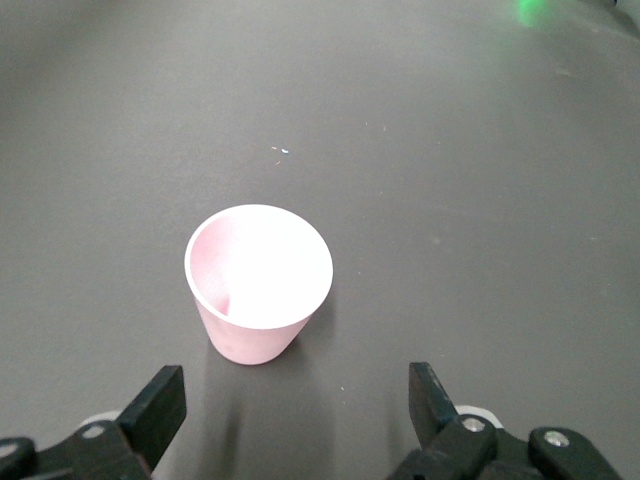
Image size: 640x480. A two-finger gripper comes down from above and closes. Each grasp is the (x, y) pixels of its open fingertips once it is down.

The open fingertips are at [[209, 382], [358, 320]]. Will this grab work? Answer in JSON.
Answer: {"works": false, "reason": "slips"}

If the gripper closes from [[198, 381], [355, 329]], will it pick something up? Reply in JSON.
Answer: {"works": false, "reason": "slips"}

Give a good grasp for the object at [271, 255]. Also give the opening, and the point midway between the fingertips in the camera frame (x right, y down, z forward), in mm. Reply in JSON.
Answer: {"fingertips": [[180, 303], [321, 321]], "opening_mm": 90, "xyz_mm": [-45, 44, 248]}

